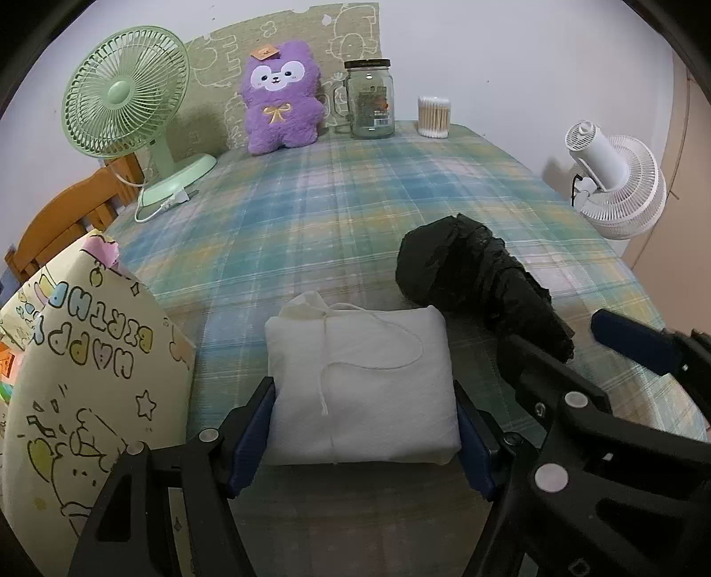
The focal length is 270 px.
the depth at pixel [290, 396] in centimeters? 9.7
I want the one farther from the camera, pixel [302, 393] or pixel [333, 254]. pixel [333, 254]
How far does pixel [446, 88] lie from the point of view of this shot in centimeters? 39.6
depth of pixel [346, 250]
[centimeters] 19.6
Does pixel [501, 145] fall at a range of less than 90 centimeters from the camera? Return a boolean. true
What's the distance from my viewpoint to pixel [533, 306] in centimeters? 9.9
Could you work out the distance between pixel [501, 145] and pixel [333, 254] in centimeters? 58.0
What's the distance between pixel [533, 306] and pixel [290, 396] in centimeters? 10.5
